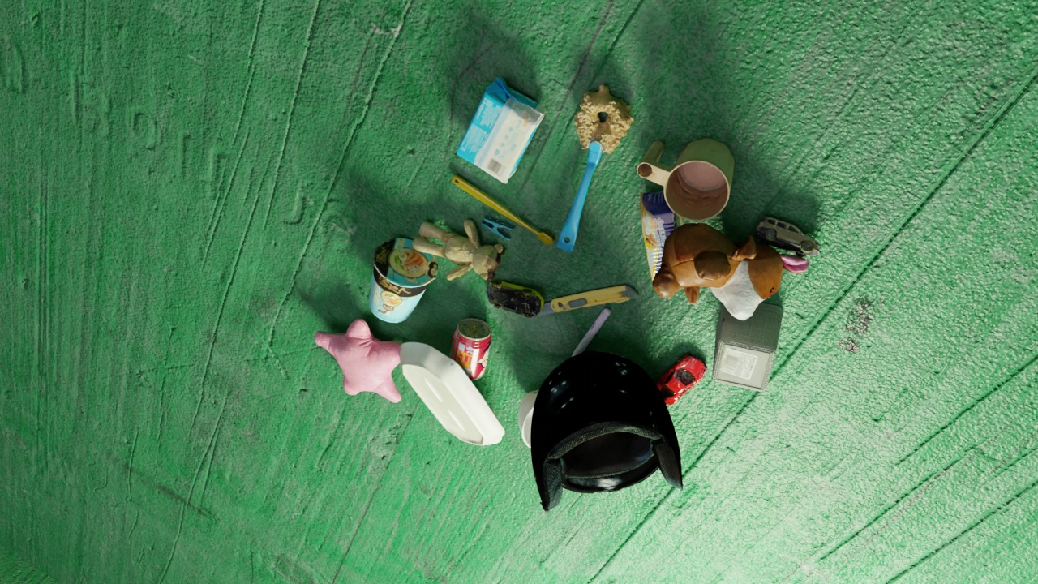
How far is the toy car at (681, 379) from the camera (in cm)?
121.6
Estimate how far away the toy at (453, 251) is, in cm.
122.5
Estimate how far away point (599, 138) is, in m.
1.06
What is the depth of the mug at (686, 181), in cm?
100.4
